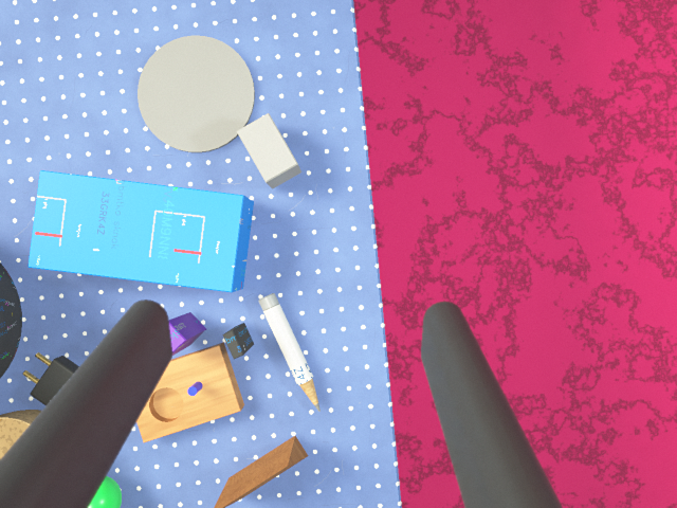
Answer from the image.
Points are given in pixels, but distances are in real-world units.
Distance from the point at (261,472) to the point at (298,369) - 3.4 inches
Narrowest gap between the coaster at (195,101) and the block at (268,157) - 0.4 inches
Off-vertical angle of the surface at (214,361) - 90°
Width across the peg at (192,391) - 0.3 inches
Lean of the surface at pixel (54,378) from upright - 90°
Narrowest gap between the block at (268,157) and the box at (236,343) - 4.8 inches
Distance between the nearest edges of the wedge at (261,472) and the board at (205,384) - 1.8 inches
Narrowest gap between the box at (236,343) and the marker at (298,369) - 0.8 inches
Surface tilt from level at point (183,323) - 90°
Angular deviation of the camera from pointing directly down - 0°
